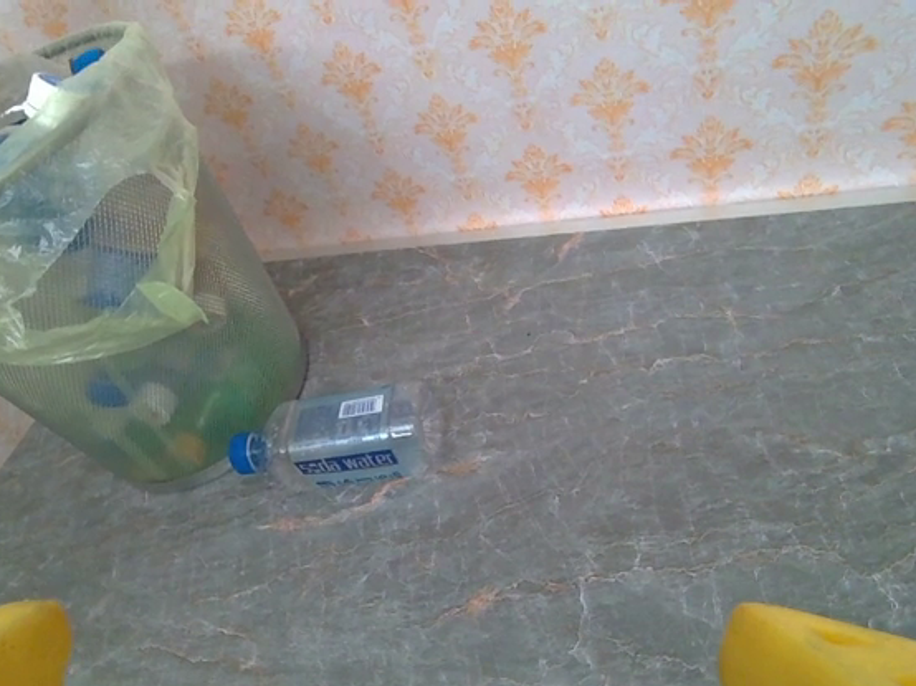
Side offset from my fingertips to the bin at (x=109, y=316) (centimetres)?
Left 17.4 centimetres

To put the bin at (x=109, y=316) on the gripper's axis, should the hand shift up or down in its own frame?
Down

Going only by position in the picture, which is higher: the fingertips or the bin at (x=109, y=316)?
The bin at (x=109, y=316)

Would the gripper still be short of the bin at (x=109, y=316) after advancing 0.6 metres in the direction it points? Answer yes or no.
No

